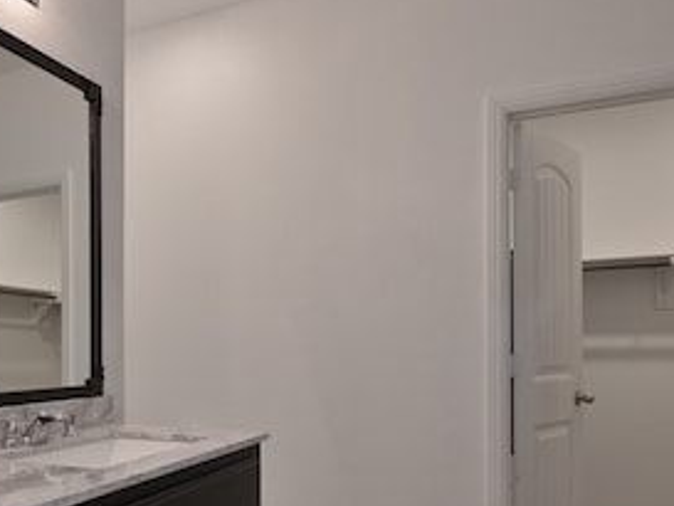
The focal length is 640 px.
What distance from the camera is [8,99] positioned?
5.45ft

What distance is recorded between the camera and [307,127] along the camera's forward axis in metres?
2.88

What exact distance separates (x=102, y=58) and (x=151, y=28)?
4.21ft

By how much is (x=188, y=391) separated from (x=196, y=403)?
0.07 meters

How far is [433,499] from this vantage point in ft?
8.22

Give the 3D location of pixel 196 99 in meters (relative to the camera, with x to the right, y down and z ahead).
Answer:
(-0.69, -0.70, 3.07)

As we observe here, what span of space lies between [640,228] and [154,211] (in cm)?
297

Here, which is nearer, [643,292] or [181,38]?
[181,38]

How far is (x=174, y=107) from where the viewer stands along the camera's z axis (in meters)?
3.09

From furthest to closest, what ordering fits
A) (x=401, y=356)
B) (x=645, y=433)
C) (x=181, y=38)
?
(x=645, y=433), (x=181, y=38), (x=401, y=356)

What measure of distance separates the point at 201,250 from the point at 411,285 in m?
0.99

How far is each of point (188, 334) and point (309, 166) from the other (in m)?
0.94

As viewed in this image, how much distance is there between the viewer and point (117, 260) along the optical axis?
6.51 ft

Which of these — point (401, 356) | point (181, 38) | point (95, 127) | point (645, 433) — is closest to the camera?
point (95, 127)

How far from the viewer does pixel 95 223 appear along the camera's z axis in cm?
191

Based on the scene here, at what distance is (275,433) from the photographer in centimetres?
275

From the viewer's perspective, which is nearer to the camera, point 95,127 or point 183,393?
point 95,127

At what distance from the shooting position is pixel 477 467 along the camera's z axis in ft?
8.10

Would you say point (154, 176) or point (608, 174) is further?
point (608, 174)

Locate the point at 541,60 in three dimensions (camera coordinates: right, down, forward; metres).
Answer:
(0.72, -0.68, 2.65)

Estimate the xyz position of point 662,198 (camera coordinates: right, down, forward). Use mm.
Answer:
(1893, -275, 4262)

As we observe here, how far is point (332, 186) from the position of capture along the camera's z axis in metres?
2.81

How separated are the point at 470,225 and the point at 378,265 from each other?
38cm
